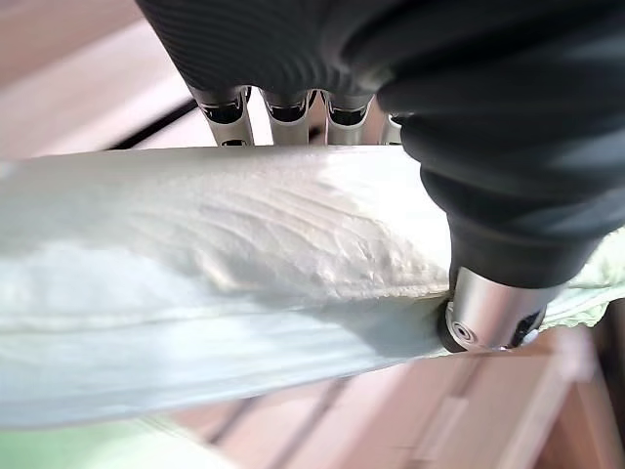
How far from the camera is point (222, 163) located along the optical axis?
10.5cm

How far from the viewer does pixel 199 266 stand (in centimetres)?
9.1

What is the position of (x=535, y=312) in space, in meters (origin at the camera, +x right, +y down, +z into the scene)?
(0.054, 0.015, 0.077)

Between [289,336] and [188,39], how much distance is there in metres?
0.079

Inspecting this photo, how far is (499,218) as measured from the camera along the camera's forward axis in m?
0.055

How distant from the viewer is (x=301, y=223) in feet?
0.331

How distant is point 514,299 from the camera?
7.3 centimetres

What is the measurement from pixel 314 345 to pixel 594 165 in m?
0.079

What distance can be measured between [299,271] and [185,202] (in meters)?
0.042

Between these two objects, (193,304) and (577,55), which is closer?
(577,55)

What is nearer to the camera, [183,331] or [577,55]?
[577,55]

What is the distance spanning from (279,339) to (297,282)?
0.059 feet

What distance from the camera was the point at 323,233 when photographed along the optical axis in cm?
10.1

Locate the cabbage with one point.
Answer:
(195, 255)

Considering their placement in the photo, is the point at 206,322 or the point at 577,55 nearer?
the point at 577,55

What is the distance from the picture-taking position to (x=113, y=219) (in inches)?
3.54

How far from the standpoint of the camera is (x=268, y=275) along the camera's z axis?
0.302 ft

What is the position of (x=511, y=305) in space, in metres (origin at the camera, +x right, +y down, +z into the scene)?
(0.047, 0.013, 0.075)
